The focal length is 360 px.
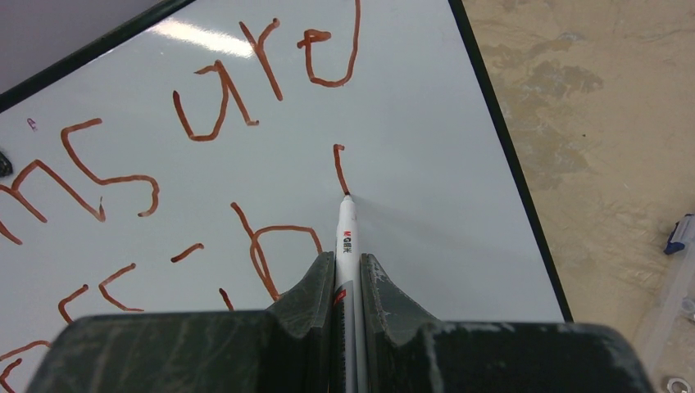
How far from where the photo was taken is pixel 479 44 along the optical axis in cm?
36.7

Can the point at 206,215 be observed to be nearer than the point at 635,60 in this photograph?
Yes

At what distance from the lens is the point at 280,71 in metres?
0.155

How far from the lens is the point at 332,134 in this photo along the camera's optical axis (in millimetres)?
161

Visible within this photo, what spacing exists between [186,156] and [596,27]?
387 mm

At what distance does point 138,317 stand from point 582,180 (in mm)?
338

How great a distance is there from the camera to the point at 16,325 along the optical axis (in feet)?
0.589

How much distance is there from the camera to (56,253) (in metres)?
0.173

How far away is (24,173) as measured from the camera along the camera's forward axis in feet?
0.527

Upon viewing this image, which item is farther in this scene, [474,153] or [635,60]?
[635,60]

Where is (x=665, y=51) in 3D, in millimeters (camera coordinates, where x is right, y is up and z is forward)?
(278, 133, 314)

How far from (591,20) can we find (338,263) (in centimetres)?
37.7

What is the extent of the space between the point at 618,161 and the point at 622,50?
4.50 inches

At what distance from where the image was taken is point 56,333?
18.1 centimetres

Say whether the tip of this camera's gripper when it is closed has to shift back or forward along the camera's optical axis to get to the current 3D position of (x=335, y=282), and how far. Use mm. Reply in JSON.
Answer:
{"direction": "back", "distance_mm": 29}

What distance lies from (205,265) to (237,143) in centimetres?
6.1

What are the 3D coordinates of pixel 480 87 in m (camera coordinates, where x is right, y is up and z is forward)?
(0.056, 0.051, 0.157)

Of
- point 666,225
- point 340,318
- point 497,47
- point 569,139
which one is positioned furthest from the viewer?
point 497,47

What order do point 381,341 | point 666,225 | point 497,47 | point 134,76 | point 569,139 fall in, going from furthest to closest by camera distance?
point 497,47
point 569,139
point 666,225
point 134,76
point 381,341

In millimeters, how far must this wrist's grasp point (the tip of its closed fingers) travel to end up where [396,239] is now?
31

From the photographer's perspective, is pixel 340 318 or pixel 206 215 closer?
pixel 340 318

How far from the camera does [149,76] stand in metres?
0.152

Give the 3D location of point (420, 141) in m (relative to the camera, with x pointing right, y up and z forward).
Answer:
(0.030, 0.027, 0.161)

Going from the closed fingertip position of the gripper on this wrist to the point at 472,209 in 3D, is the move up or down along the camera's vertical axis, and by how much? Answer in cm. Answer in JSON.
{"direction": "up", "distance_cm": 2.3}

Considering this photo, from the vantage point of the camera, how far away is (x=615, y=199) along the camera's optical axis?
0.934 ft

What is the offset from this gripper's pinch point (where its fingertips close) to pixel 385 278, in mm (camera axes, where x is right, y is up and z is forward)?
(12, 2, -38)

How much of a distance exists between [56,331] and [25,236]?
0.052 metres
